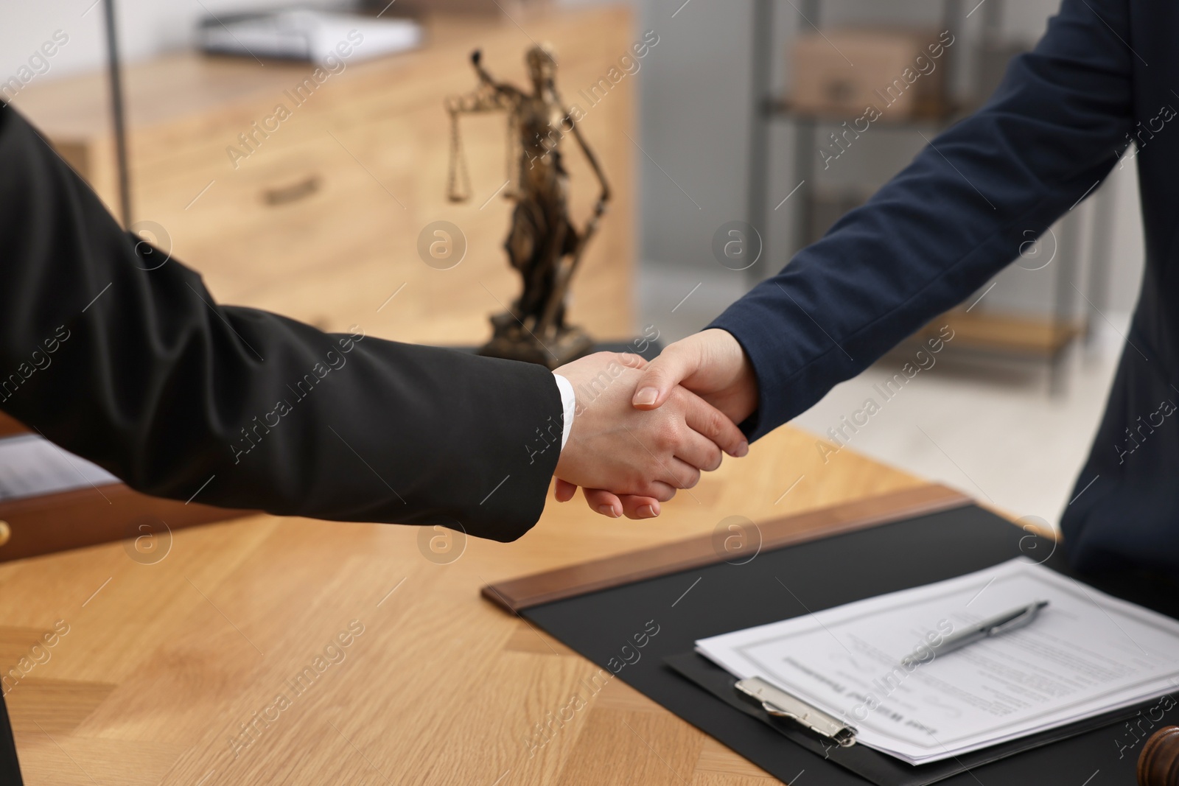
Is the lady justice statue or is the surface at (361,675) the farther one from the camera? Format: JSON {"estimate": "lady justice statue"}
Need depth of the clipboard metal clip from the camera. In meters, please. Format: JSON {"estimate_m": 1.29}
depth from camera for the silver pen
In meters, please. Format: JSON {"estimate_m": 1.38}
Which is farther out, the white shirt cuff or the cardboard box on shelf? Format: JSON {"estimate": "cardboard box on shelf"}
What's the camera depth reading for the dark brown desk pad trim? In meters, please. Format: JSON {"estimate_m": 1.55}
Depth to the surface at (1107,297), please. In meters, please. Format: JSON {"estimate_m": 4.08}
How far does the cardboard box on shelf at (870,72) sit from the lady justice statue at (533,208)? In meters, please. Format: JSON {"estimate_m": 2.02}
